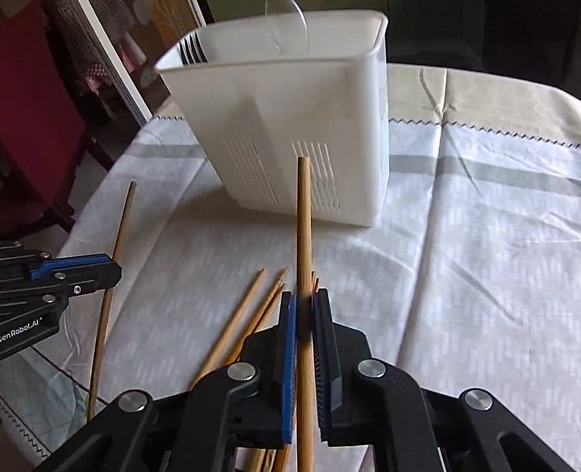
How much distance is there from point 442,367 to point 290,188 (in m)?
0.171

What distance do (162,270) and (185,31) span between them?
4.363 ft

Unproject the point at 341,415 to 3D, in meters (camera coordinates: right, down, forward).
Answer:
(0.011, 0.039, 0.068)

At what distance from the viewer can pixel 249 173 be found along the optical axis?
26.3 centimetres

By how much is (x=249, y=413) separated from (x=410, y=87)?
1.289 ft

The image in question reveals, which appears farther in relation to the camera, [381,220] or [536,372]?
[381,220]

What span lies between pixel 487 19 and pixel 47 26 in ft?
5.846

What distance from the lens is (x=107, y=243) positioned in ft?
1.119

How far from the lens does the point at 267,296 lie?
263mm

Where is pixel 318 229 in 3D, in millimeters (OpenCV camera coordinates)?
(24, -5, 287)

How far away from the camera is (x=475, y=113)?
12.55 inches

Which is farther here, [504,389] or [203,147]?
[203,147]

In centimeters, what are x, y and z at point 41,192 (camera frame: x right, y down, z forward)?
(-77.6, -12.4, 86.7)

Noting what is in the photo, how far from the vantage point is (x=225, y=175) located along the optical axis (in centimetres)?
27.8

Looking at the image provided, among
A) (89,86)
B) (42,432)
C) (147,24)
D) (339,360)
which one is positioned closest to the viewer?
(339,360)

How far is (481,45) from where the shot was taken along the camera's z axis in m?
1.271

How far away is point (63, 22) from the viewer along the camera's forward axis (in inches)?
31.39

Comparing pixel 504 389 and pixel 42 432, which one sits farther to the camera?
pixel 42 432

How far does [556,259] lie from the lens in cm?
21.8

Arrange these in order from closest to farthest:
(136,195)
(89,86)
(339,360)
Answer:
(339,360), (136,195), (89,86)

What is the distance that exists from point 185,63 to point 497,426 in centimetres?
26.0

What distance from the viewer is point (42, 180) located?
2.868ft

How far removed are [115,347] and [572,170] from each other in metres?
0.465
